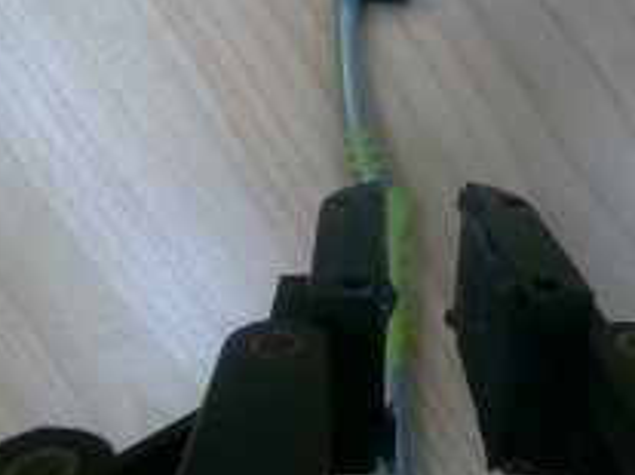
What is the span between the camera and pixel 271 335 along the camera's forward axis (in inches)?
2.97

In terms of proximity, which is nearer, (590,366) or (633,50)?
(590,366)

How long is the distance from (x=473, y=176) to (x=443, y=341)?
0.039 metres

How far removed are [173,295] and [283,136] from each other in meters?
0.044

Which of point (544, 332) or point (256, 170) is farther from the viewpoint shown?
point (256, 170)

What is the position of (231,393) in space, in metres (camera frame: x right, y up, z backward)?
(-0.008, -0.015, -0.066)

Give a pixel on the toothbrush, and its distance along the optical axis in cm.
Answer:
(354, 62), 13.9 cm

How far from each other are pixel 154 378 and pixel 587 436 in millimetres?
108

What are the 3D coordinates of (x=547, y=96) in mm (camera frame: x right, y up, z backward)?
(51, 32, -145)

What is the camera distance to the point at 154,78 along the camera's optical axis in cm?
14.7

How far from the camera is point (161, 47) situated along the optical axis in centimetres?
14.6

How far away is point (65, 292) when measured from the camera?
15.4 cm

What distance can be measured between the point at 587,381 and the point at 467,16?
0.096 m

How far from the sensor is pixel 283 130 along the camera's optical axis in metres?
0.148

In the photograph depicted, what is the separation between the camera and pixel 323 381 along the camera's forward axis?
67 millimetres

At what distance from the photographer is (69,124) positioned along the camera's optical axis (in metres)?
0.149

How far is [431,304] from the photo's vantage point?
6.00 inches

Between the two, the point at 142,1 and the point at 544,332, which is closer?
the point at 544,332
